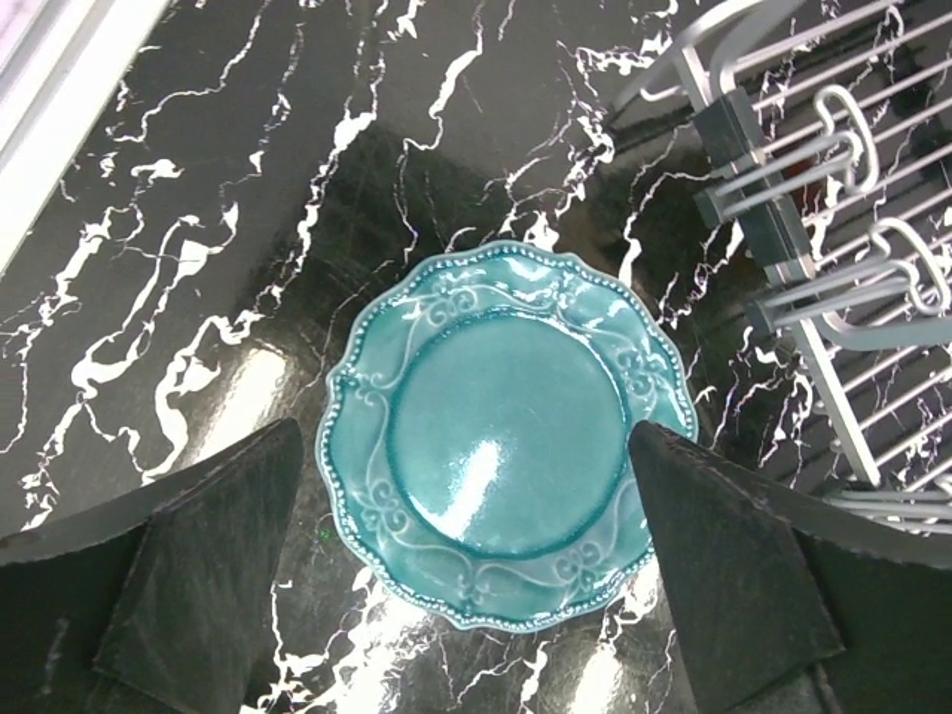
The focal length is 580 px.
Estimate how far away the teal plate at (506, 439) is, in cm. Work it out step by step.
Real size ≈ 19.8 cm
Edge pixels: (417, 604), (589, 269)
Size in pixels = √((589 - 417)² + (604 - 269)²) = 377 px
Distance from the camera = focal length · real size / size in pixels = 580 · 19.8 / 377 = 30.5 cm
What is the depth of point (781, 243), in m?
0.277
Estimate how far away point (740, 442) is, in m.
0.360
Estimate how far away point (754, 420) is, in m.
0.363
